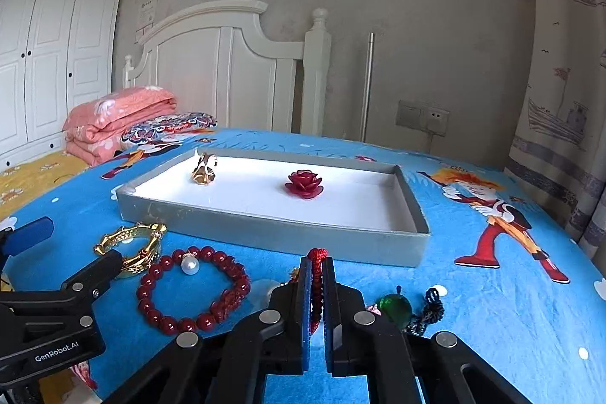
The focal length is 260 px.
**If this photo were rotated a quarter turn clockwise, which part would the pearl end up in, top or bottom?**
top

**If objects were handed over in order from the top of the image to the bottom, which of the red rose ornament or the pearl would be handed over last?**
the pearl

**If this photo were rotated 180 degrees, would the red rose ornament end up to the left or right of the pearl?**
left

